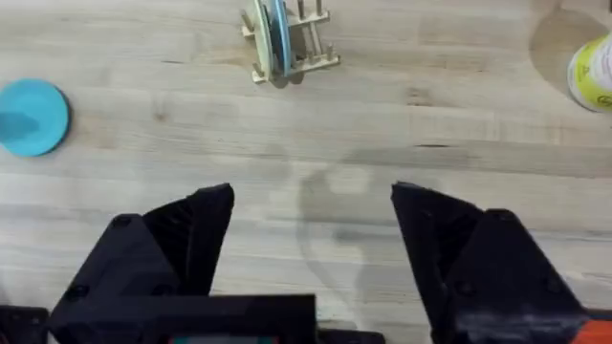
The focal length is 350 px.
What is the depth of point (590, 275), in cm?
50.3
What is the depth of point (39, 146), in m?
0.52
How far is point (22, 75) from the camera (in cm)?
52.8
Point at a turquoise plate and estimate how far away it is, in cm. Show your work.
Pixel: (31, 118)
Opposite edges: (35, 79), (35, 156)
Span in pixels = 156 - 79 = 77 px
Real span ≈ 11.5 cm
Distance = focal length × real span / span in pixels = 350 × 11.5 / 77 = 52.3 cm
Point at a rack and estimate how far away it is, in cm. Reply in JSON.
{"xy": [285, 41], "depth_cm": 40.9}
